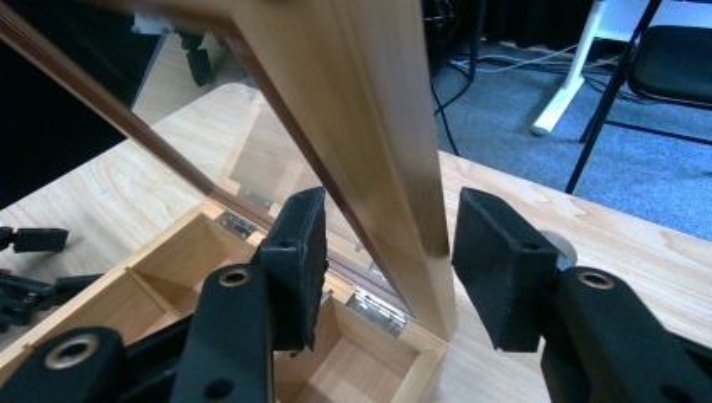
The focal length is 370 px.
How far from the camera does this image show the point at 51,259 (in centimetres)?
38.0

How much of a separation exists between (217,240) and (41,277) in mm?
200

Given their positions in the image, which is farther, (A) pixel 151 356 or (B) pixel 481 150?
(B) pixel 481 150

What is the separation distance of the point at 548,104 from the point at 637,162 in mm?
415

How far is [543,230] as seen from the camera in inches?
13.97

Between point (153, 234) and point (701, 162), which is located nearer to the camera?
point (153, 234)

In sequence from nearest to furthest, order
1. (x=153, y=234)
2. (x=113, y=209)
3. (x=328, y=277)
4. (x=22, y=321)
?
(x=328, y=277), (x=22, y=321), (x=153, y=234), (x=113, y=209)

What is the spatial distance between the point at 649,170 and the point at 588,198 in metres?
0.274

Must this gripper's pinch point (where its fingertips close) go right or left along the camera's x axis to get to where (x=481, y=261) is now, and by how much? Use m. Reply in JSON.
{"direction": "right", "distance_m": 0.022}

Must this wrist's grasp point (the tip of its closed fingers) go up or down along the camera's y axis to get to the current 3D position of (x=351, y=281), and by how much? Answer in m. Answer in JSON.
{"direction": "down", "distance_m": 0.047}

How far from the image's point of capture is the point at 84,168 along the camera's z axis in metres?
0.485

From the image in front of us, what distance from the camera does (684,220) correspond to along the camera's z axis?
108.0 centimetres

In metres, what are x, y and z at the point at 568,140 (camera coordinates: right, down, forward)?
(0.802, -0.229, 1.367)

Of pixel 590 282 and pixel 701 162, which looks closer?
pixel 590 282

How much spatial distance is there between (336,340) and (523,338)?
22.3 centimetres

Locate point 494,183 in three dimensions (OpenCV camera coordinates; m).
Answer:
(0.154, -0.019, 0.404)

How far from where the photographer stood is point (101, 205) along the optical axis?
433 millimetres

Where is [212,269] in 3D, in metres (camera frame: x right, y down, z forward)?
(-0.133, 0.064, 0.338)

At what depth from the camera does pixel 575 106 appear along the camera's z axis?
59.49 inches

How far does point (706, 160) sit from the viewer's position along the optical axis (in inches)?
48.97

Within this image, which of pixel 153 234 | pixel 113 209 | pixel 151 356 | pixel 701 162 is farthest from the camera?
pixel 701 162

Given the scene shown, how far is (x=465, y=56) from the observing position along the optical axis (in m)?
1.876

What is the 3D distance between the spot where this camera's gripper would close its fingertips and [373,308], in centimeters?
13.5

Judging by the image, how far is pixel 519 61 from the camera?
5.793 feet

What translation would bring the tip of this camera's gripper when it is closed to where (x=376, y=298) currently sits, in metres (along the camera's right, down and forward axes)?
(0.005, 0.056, 0.124)

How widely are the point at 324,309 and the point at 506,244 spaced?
18.6 cm

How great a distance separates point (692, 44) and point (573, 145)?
17.96 inches
